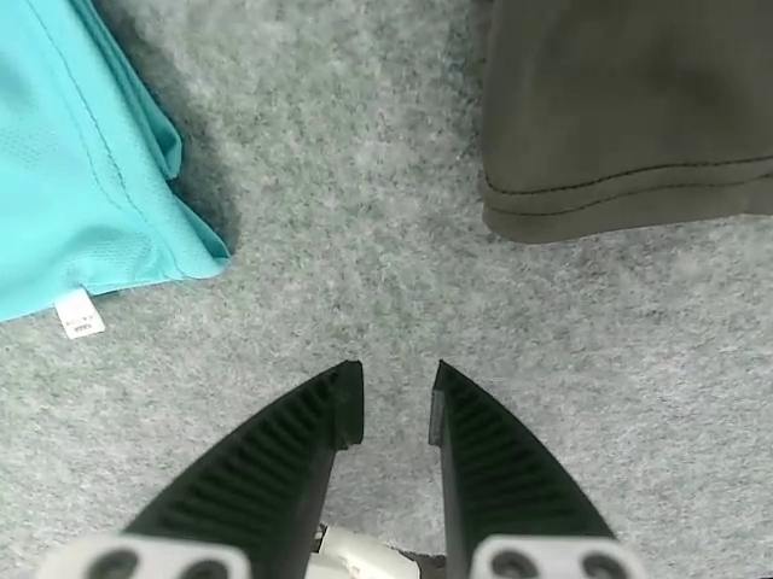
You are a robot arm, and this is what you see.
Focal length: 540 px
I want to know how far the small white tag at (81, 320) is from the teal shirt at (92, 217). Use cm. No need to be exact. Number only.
4

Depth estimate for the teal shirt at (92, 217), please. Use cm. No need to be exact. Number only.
17

